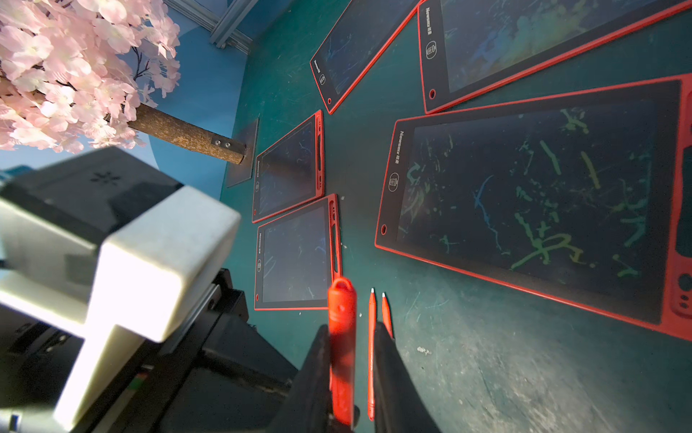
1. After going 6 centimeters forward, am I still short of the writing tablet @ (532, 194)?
Yes
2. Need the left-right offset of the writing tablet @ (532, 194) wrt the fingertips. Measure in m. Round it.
Roughly 0.14 meters right for the writing tablet @ (532, 194).
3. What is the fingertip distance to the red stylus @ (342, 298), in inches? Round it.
Approximately 1 inch.
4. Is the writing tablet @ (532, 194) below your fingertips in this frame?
No.
